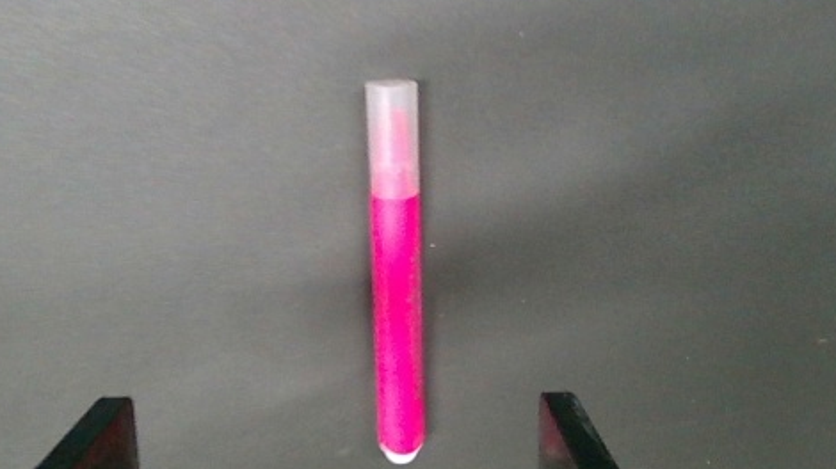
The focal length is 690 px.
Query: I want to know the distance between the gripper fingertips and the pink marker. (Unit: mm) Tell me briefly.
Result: Distance from the claw tips to the pink marker is estimated at 66 millimetres.
